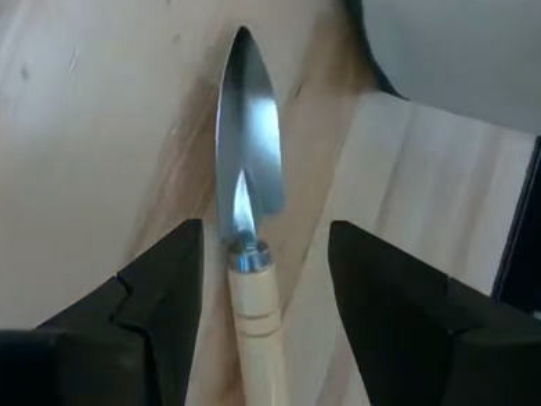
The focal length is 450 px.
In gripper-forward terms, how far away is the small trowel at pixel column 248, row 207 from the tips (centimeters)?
4.4

